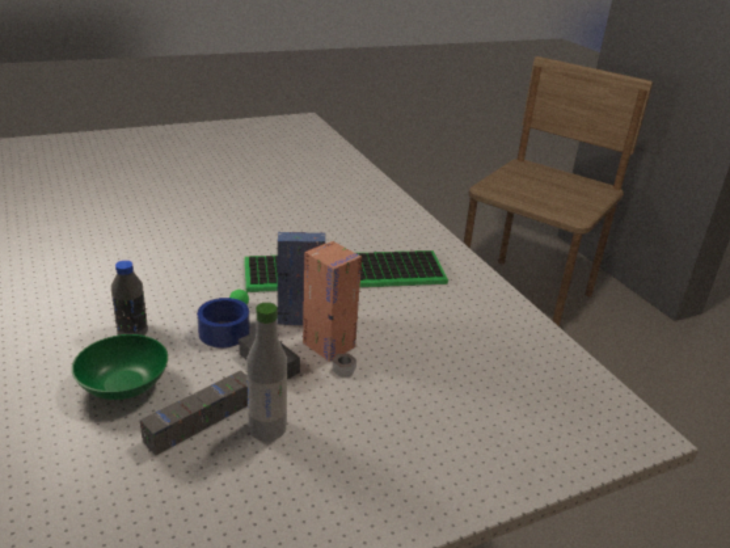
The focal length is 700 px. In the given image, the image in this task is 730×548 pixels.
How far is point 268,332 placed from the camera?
101.2 cm

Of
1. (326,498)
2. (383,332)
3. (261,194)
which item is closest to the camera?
(326,498)

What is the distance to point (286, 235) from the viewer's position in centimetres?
128.8

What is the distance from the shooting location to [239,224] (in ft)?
5.602

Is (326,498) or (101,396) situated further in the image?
(101,396)

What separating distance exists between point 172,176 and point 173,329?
0.717m

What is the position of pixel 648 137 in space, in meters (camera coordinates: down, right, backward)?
(-0.510, 1.054, -2.599)

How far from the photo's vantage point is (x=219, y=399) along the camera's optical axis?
111.0 cm

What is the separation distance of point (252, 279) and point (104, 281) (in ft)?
0.997

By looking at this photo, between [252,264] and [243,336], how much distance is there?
0.256 meters

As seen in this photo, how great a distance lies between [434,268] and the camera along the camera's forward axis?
5.105 feet

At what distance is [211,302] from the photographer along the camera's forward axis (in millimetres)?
1333

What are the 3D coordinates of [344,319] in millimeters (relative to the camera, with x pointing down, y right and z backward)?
(81, -38, -1255)

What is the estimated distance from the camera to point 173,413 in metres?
1.076

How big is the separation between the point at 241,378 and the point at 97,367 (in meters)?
0.258

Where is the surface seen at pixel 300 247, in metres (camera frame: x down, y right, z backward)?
(-0.049, -0.117, -1.279)

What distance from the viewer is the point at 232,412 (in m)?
1.144

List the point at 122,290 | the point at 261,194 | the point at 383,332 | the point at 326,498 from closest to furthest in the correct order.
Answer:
1. the point at 326,498
2. the point at 122,290
3. the point at 383,332
4. the point at 261,194

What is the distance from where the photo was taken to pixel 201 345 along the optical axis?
129.7 cm

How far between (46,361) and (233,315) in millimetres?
335

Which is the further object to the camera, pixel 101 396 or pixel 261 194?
pixel 261 194

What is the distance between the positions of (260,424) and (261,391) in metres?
0.066
